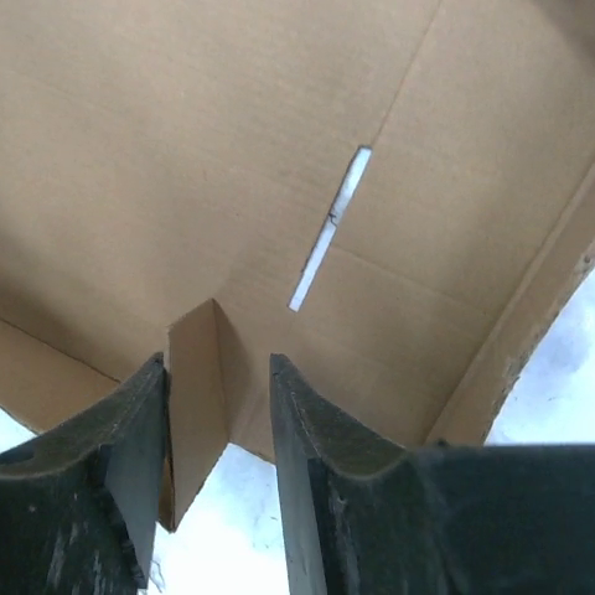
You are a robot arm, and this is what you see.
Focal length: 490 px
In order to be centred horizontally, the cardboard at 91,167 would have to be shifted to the right.
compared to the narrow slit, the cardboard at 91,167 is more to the left in this shot.
